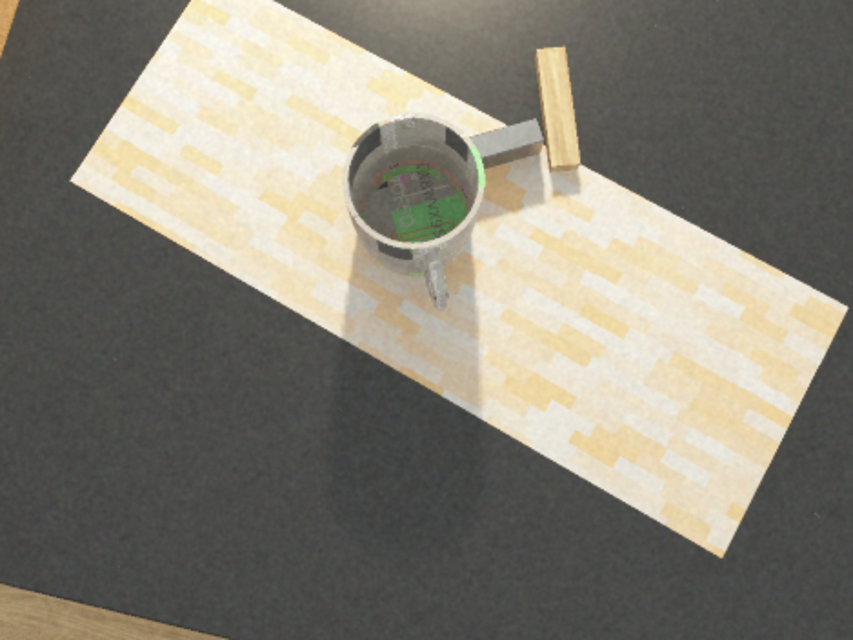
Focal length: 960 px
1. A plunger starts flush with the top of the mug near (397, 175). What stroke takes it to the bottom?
3.9 inches
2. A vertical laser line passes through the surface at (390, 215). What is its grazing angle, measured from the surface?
90 deg
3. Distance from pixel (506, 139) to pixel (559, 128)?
1.8 inches
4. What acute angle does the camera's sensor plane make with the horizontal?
10 deg
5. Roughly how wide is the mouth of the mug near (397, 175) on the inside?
3.3 inches
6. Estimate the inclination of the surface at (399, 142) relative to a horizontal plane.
89 deg
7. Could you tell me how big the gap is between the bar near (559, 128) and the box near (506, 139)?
0.2 inches
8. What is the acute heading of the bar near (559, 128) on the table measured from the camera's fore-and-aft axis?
7 deg
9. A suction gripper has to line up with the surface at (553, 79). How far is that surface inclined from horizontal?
0 deg
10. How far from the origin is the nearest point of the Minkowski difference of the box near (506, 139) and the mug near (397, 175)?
0.5 inches
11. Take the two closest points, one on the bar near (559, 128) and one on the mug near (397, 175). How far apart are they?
2.6 inches
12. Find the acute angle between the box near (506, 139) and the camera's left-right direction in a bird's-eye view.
16 deg
